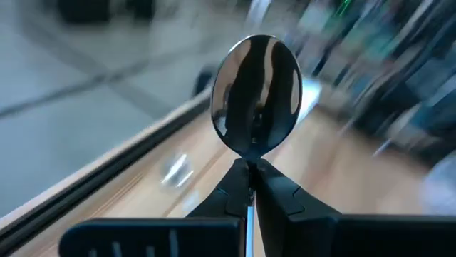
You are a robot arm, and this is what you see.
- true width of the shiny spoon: 0.044 m.
